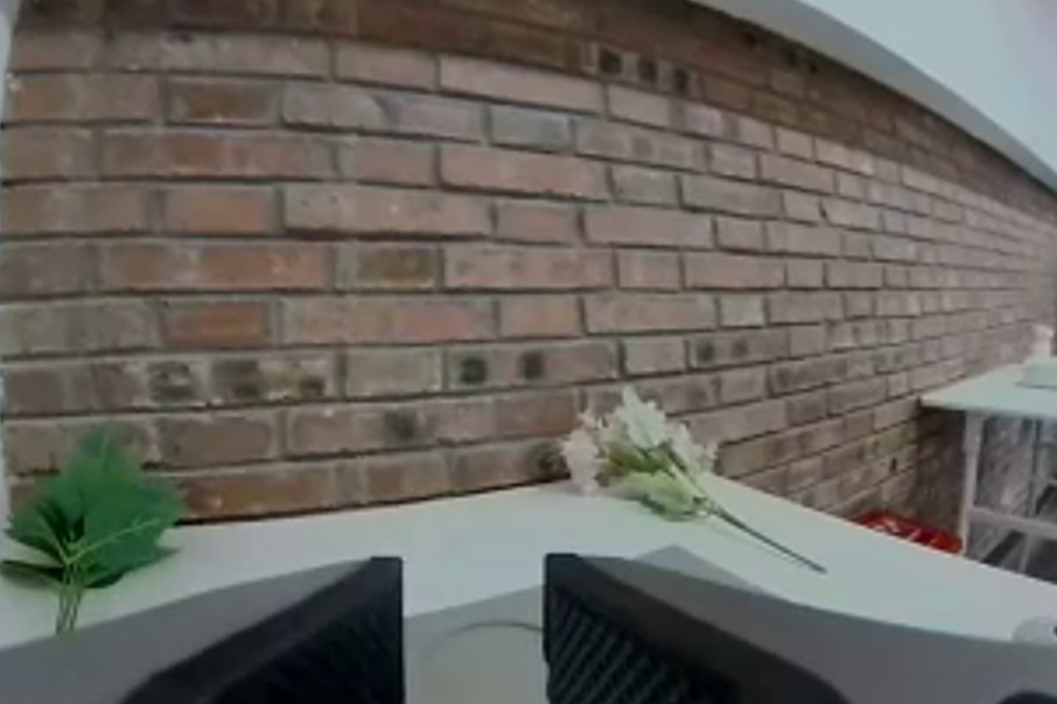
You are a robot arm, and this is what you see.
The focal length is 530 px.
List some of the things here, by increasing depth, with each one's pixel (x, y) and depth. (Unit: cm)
1. green leaf: [57, 516], 33.9 cm
2. green leaf: [131, 555], 36.1 cm
3. green leaf: [103, 467], 38.5 cm
4. white flower: [635, 418], 56.6 cm
5. white flower: [582, 457], 57.2 cm

